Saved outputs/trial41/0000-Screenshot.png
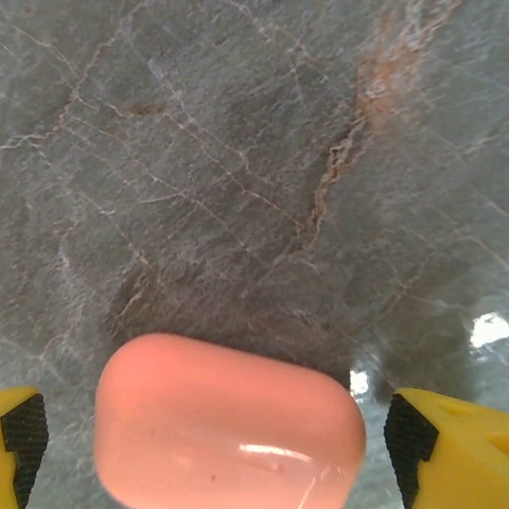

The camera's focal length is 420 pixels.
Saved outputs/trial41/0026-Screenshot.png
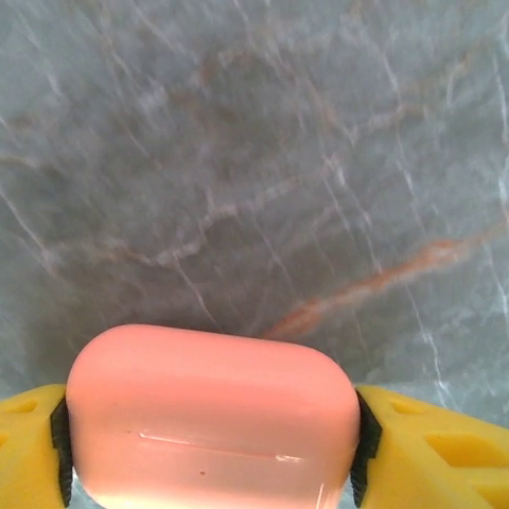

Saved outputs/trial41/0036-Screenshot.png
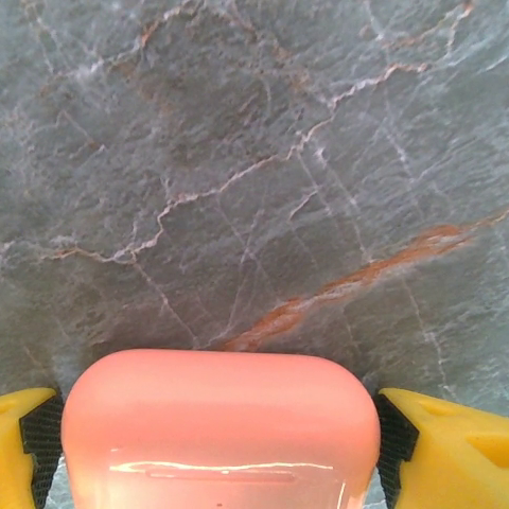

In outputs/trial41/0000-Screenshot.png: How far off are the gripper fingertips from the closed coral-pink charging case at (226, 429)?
About 12 mm
